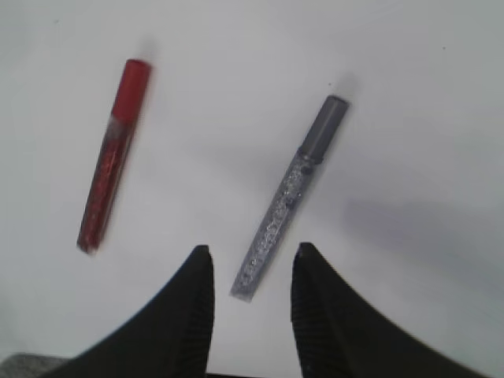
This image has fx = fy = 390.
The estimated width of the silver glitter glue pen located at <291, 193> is 1.4 centimeters.
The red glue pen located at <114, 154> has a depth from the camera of 22.6 centimeters.
